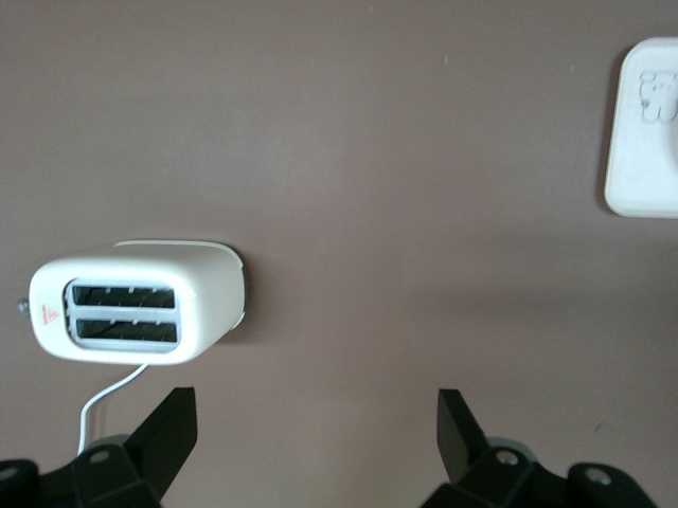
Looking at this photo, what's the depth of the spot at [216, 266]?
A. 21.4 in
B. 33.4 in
A
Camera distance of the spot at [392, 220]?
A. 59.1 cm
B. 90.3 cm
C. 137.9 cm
A
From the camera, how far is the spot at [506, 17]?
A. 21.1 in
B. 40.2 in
A
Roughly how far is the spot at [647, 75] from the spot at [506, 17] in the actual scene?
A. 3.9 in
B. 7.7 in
B
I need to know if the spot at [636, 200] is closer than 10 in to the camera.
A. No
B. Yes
A
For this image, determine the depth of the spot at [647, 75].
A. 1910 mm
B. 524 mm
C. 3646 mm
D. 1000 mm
B
